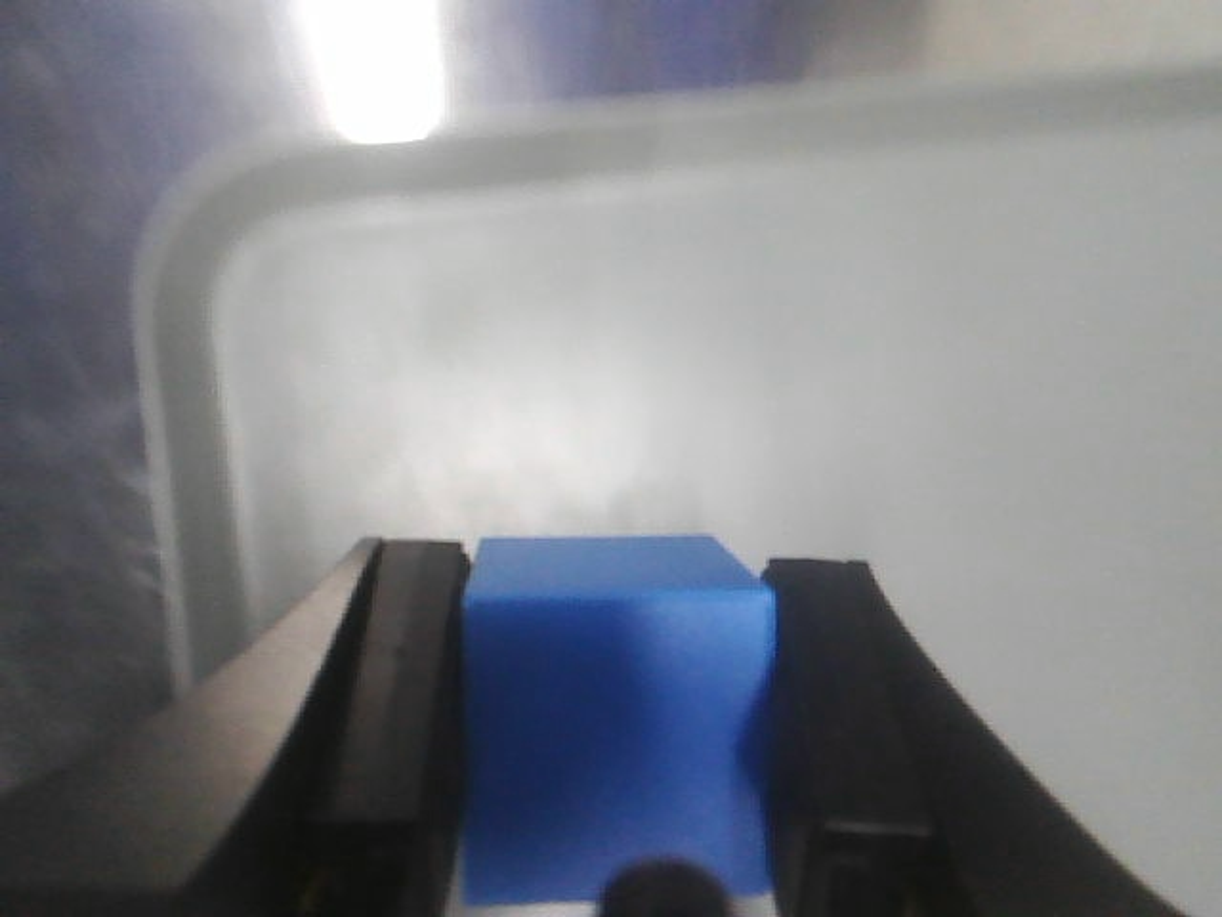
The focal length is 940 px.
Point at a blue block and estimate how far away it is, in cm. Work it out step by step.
Location: (617, 654)
Endpoints: (466, 721), (766, 721)
Size in the image = 766 - 466 = 300 px
Actual size ≈ 3.2 cm
Distance = focal length × actual size / size in the image = 940 × 3.2 / 300 = 10.0 cm
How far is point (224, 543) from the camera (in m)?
0.19
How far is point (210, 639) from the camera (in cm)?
18.3
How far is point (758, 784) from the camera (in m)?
0.10
